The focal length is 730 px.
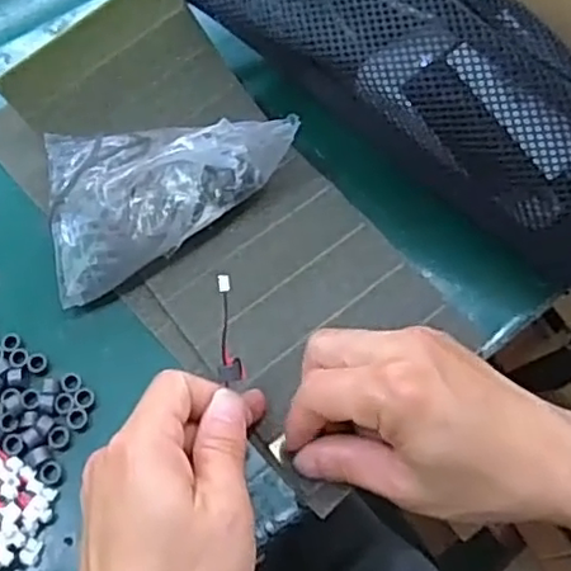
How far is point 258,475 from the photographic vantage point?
0.369 metres

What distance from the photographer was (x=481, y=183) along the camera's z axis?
42.5cm

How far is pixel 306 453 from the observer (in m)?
0.358

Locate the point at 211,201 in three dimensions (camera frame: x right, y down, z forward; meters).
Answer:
(-0.042, -0.047, 0.397)

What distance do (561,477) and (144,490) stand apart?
6.30 inches

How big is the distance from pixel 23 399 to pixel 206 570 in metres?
0.138

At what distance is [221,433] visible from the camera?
1.062ft

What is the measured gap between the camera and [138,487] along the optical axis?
286mm

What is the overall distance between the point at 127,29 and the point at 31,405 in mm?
216

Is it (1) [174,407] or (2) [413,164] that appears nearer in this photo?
(1) [174,407]

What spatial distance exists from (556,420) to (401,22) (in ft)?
0.693

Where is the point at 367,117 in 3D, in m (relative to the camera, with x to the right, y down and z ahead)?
(0.046, -0.100, 0.434)

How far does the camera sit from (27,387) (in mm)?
368

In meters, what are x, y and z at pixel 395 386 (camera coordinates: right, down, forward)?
(0.041, 0.038, 0.315)

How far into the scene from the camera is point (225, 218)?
0.412 m

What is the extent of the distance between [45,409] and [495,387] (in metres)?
0.207

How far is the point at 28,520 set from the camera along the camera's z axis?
341 millimetres

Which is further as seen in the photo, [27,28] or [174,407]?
[27,28]

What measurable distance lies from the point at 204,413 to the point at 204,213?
0.115 metres

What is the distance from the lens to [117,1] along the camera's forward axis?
1.301 ft
